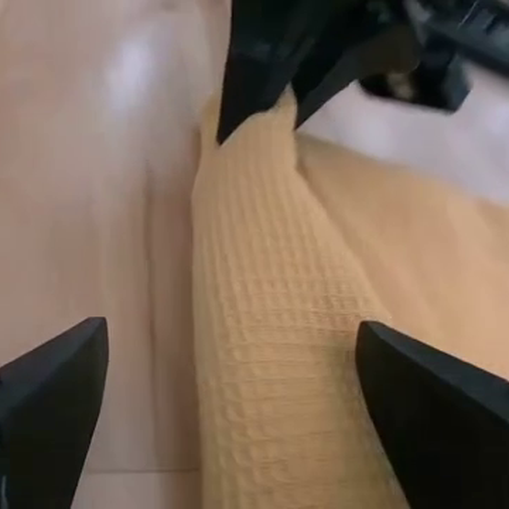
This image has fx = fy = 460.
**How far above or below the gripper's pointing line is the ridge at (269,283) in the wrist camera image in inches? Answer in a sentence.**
To bring the jaws onto the ridge at (269,283) vertically in the wrist view, the gripper should travel 0.2 inches up.

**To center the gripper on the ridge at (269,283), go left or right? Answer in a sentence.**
The lateral correction needed for the ridge at (269,283) is to the right.

